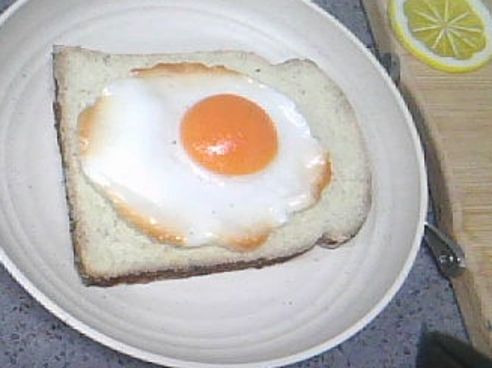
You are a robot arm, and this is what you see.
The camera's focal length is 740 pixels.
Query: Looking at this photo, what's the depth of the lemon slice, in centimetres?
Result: Measured from the camera, the lemon slice is 38.4 cm away.
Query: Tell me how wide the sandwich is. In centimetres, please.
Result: The true width of the sandwich is 13.5 cm.
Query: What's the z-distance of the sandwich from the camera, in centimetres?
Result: The distance between the camera and the sandwich comes out to 30.2 cm.
